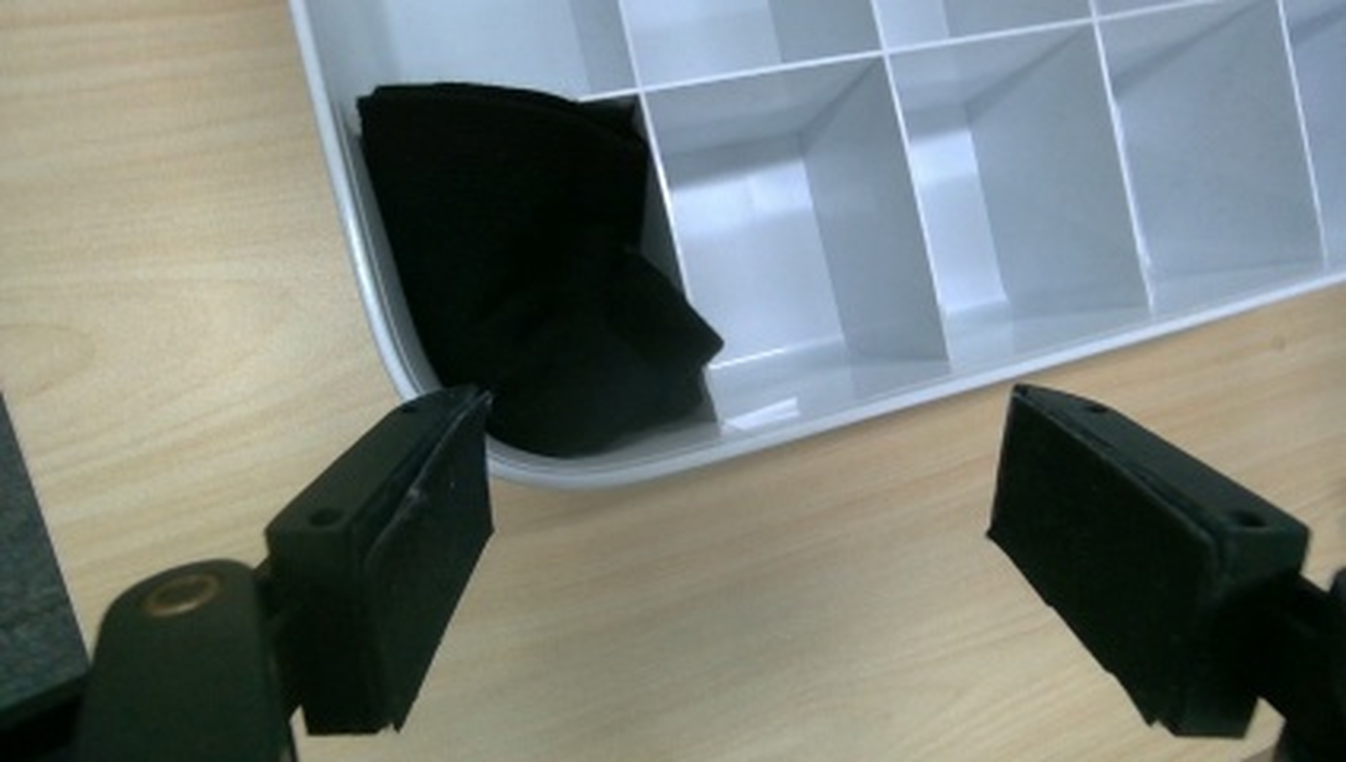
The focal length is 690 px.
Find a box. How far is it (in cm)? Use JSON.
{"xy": [979, 185], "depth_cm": 23.0}
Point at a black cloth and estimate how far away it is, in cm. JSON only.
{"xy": [553, 322], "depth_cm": 14.8}
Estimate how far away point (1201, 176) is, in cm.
21.8
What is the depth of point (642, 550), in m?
0.211
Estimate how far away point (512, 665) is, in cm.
20.2
